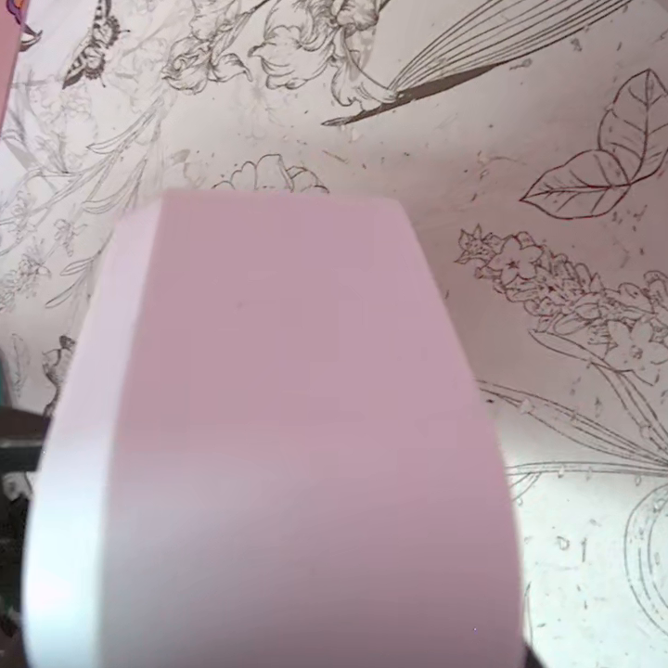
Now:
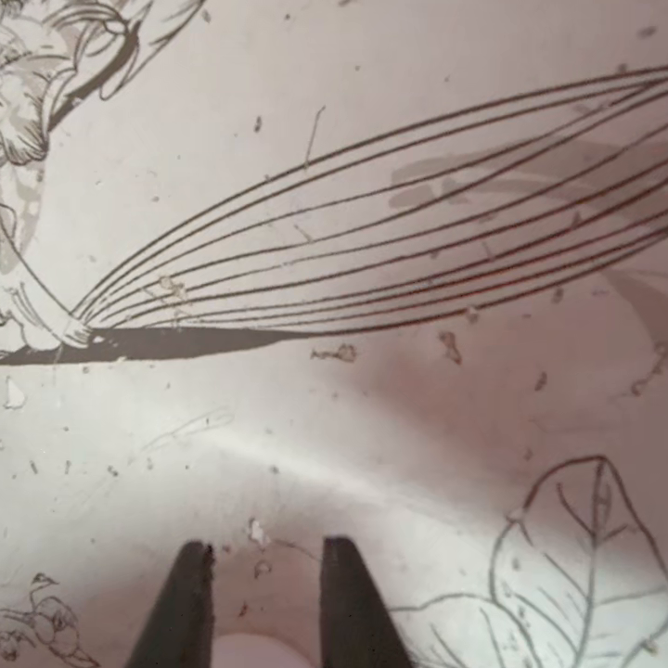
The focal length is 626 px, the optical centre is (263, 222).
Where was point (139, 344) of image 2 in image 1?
[422, 91]
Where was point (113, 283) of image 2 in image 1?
[409, 68]
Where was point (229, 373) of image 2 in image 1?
[468, 89]
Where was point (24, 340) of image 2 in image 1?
[361, 108]
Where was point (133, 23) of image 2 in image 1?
out of view
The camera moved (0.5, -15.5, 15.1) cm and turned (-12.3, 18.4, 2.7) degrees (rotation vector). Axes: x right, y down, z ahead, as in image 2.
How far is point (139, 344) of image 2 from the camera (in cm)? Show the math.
Match in image 1: (422, 91)
Lens distortion: small, but non-square pixels can throw off triangulation
Depth by eye: about 14.7 cm
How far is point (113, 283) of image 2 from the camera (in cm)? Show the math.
Match in image 1: (409, 68)
Lens distortion: small, but non-square pixels can throw off triangulation
Depth by eye: about 15.0 cm
